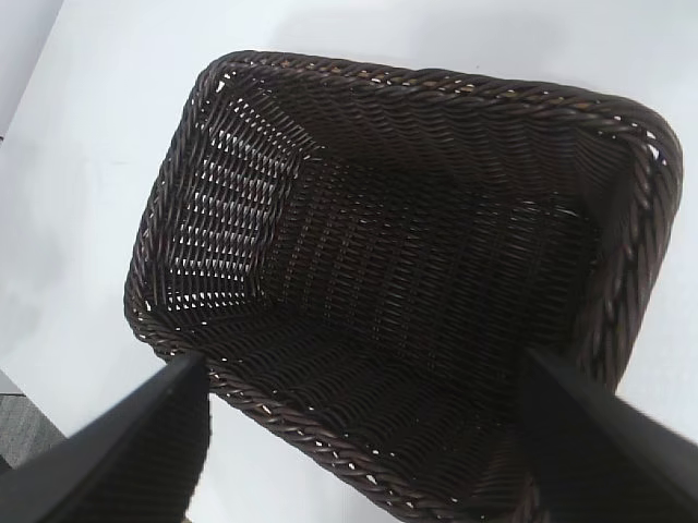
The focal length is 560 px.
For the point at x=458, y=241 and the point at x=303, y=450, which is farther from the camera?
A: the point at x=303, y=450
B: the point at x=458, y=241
B: the point at x=458, y=241
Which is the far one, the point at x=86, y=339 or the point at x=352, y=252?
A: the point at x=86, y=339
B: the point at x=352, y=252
A: the point at x=86, y=339
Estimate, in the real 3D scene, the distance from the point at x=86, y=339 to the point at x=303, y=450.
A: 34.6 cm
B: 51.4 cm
A: 34.6 cm
